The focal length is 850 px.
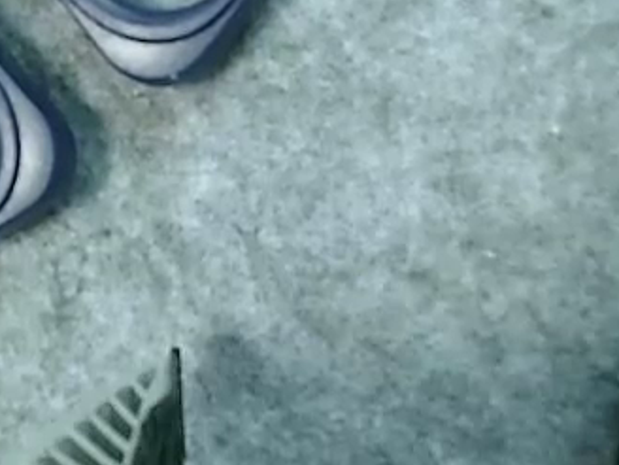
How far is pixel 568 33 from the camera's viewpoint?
0.110 m

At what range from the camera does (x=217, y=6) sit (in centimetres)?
10.4

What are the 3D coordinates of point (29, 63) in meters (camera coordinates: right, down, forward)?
(-0.039, -0.023, 0.116)

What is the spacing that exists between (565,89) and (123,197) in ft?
0.199

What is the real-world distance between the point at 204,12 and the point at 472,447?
68 millimetres

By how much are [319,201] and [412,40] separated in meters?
0.024

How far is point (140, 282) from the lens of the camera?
119 millimetres

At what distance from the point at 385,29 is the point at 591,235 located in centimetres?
3.8

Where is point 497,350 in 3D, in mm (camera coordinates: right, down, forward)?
(25, 16, 117)

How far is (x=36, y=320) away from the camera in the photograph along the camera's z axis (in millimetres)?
121

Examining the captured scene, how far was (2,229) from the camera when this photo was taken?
11.1cm

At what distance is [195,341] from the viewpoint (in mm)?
120

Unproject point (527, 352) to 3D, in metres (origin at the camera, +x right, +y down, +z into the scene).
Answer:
(0.029, 0.016, 0.117)

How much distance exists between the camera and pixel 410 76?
0.368ft

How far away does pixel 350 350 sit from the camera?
0.118 meters

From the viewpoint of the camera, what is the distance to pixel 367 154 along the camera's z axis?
0.114 m

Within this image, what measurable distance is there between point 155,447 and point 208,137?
0.136 feet
